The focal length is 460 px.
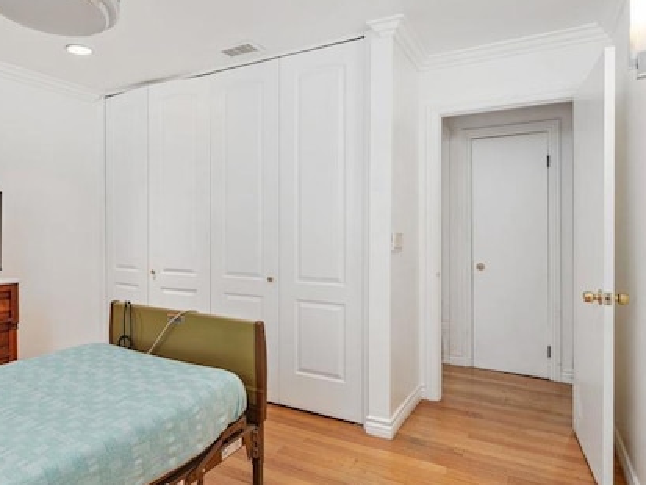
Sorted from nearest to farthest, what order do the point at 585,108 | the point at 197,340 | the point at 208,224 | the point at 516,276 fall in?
the point at 197,340, the point at 585,108, the point at 208,224, the point at 516,276

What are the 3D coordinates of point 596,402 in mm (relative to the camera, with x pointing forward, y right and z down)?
(2417, 1310, 792)

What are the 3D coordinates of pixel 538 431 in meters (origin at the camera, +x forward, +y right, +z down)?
(3.05, 1.33, 1.20)

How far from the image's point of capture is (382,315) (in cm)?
291

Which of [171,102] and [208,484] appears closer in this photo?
[208,484]

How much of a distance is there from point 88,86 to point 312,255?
258 cm

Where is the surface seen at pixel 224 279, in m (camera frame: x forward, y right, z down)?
(3.46, -0.77, 0.29)

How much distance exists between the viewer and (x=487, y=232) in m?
4.46

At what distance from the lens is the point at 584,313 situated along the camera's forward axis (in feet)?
9.05

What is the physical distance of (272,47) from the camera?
3.21 meters

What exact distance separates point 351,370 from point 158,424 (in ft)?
6.07

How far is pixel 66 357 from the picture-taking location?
1864 mm

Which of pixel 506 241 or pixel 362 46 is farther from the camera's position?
pixel 506 241

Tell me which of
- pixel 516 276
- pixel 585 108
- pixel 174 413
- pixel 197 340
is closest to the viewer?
pixel 174 413

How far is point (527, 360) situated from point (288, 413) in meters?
2.31

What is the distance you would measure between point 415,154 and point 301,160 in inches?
33.7

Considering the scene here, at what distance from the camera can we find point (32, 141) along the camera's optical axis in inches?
139

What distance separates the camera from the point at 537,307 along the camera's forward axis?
167 inches

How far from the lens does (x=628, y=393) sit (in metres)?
2.59

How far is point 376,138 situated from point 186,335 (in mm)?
1688

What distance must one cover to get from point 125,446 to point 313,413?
2093mm

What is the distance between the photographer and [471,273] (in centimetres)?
449
